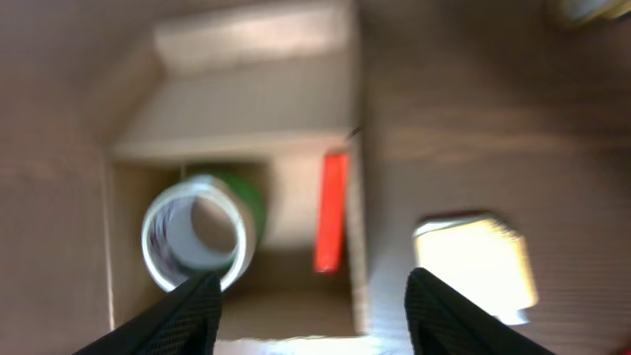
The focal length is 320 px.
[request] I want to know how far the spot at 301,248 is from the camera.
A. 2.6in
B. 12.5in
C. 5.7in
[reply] B. 12.5in
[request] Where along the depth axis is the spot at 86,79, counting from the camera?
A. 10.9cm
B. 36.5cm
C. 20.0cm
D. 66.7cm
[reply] B. 36.5cm
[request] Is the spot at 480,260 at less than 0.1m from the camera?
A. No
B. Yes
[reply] A. No
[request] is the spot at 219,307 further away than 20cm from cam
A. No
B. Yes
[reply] A. No
